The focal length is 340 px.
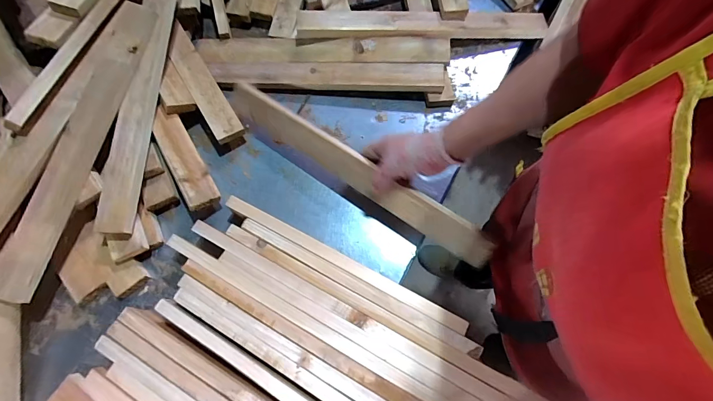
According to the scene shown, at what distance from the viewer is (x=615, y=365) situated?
19.5 cm

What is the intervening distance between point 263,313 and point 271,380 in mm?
84

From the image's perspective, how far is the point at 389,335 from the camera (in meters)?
0.455

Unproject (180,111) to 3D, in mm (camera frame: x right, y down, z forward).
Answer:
(-318, -161, 609)

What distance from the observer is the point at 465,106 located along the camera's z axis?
0.655 meters

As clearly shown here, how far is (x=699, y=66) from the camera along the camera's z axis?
0.173m

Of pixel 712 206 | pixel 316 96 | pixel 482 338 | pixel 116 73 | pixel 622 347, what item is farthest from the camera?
pixel 482 338

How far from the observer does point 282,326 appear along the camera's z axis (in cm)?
46.6

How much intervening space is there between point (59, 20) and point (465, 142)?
2.383 ft

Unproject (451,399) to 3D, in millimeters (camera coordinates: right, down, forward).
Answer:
(120, 252, 428)

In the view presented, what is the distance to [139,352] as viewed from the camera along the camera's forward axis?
17.99 inches

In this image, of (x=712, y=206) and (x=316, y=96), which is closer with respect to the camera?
(x=712, y=206)

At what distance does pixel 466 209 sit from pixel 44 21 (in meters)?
1.361

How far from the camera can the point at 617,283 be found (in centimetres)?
19.2

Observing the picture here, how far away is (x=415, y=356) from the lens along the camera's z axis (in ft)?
1.467

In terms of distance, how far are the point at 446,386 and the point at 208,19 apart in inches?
33.19

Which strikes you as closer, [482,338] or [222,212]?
[222,212]

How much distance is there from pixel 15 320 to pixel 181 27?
0.577m

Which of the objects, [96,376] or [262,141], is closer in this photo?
[96,376]

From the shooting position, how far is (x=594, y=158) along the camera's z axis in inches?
8.60

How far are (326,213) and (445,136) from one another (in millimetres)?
239

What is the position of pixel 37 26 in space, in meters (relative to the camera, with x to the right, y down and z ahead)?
(-0.551, -0.301, 0.583)

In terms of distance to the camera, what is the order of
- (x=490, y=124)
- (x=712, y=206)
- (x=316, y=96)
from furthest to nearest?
(x=316, y=96), (x=490, y=124), (x=712, y=206)
